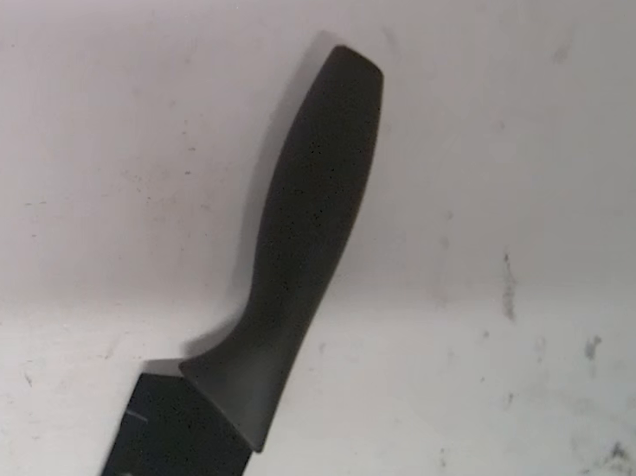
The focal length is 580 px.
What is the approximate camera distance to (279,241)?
197 millimetres

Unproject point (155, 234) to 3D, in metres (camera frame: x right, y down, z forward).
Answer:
(-0.057, -0.001, 0.201)

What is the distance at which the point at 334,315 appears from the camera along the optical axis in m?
0.218

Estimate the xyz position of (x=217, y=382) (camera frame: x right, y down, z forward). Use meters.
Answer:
(-0.033, 0.044, 0.188)

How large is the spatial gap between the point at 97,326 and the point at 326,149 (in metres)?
0.096

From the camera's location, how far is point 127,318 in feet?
0.638

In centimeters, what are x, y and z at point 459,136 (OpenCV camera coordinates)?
(4.6, -3.4, 24.1)

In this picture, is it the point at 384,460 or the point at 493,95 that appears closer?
the point at 384,460

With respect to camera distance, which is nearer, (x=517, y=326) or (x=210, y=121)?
(x=210, y=121)

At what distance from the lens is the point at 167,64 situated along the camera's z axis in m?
0.210

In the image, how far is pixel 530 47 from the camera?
0.253 m

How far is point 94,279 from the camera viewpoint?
192 mm

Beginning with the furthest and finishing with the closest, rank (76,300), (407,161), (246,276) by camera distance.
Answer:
(407,161) → (246,276) → (76,300)

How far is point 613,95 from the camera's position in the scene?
0.854 ft

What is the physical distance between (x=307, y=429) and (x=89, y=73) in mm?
142

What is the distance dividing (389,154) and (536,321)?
7.5 centimetres

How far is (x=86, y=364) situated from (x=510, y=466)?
0.149 metres

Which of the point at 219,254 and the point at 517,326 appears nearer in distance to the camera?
the point at 219,254

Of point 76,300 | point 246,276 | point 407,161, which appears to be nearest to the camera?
point 76,300

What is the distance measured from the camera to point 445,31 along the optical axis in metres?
0.245

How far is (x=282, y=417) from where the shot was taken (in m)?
0.208

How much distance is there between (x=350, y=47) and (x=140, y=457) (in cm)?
15.7
